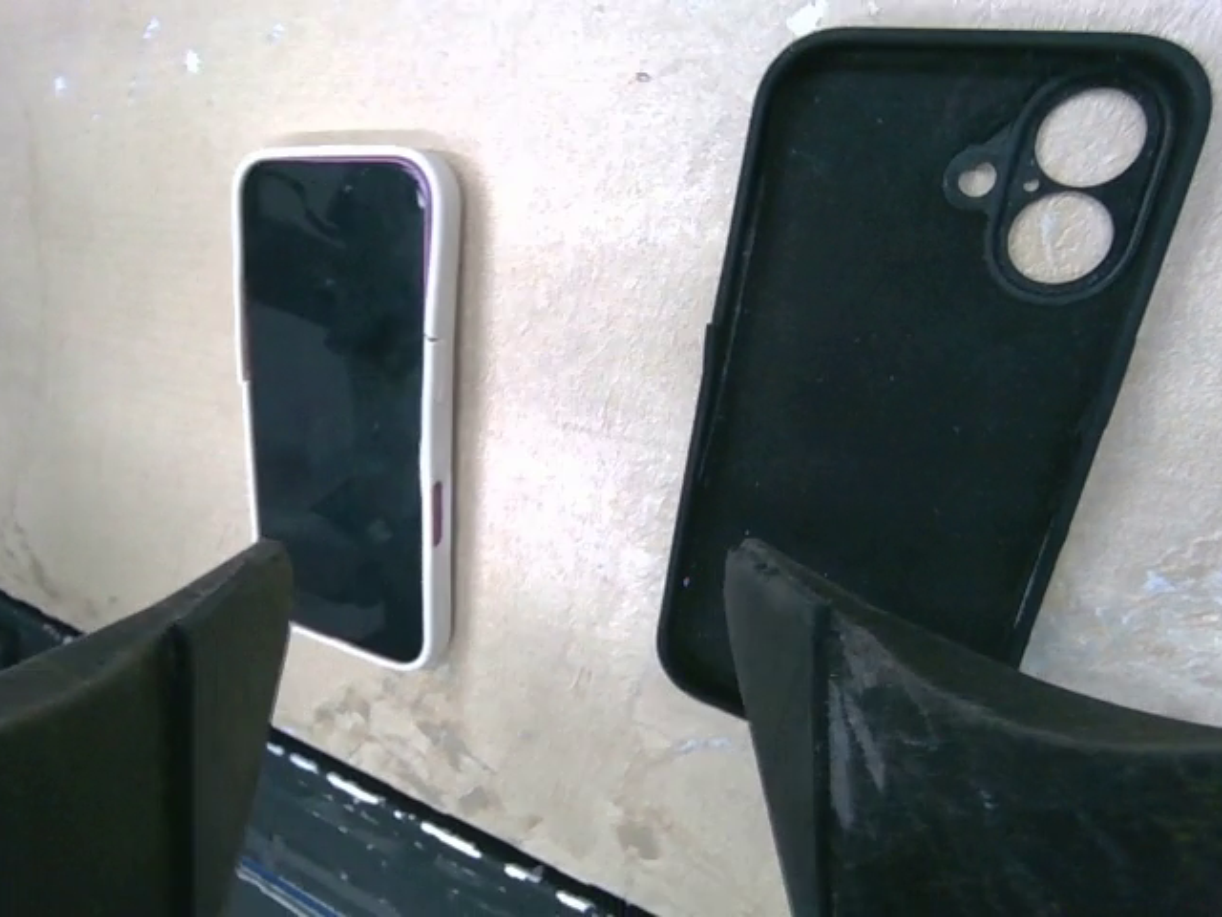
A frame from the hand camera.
Query: How far does the camera sit from the phone?
(A) 515 millimetres
(B) 754 millimetres
(C) 351 millimetres
(D) 240 millimetres
Result: (D) 240 millimetres
